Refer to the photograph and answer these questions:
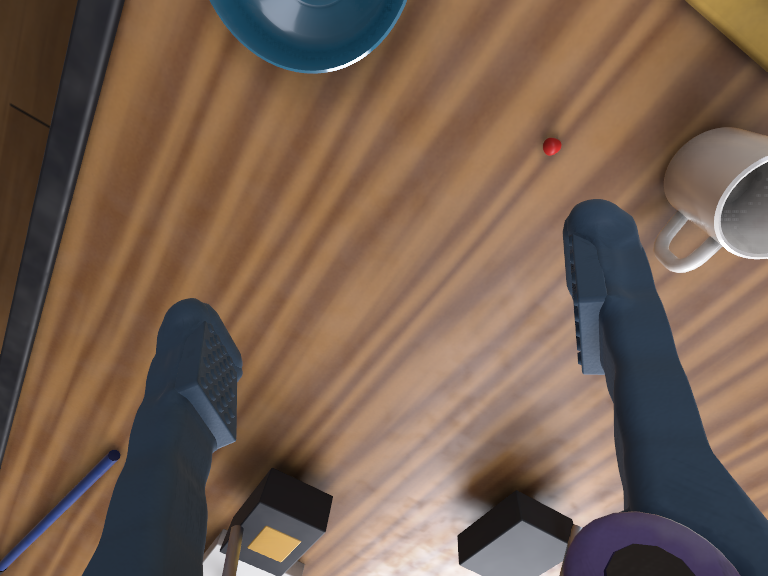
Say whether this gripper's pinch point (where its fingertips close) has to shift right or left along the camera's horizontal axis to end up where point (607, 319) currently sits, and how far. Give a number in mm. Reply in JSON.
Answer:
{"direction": "right", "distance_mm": 43}

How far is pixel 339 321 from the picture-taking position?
477 millimetres

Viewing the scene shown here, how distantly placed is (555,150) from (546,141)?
0.034 feet

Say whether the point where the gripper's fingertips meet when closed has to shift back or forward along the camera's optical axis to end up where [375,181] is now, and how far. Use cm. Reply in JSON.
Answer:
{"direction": "forward", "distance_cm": 26.4}

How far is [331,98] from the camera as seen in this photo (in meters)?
0.37

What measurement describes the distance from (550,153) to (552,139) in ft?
0.04

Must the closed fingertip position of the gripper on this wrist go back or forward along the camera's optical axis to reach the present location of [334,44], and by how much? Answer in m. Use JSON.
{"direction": "forward", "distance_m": 0.198}

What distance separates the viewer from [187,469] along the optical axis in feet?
0.31

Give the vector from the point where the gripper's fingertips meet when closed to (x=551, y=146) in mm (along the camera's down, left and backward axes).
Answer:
(-113, -132, -224)

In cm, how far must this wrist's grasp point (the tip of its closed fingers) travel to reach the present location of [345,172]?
28.4

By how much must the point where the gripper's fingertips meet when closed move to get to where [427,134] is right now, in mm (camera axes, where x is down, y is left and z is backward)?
(-128, -35, -240)

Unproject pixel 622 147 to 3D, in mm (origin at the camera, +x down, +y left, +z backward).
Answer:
(-114, -193, -367)

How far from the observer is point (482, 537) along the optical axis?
557 mm

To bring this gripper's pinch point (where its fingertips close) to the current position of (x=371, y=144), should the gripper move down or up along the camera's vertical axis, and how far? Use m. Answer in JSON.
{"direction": "up", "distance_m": 0.123}

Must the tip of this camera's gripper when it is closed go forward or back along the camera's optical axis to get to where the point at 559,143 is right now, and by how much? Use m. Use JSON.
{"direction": "forward", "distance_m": 0.225}

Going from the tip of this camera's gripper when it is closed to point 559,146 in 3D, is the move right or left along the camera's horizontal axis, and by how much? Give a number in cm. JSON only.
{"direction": "right", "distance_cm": 13.9}

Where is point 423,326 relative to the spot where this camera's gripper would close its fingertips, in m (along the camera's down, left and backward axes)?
(0.039, -0.040, -0.334)

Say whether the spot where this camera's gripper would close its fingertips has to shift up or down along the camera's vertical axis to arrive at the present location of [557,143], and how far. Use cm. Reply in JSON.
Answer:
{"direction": "up", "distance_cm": 11.6}

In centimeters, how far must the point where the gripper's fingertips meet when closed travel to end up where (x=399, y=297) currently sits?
32.0

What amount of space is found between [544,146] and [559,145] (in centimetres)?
1.1
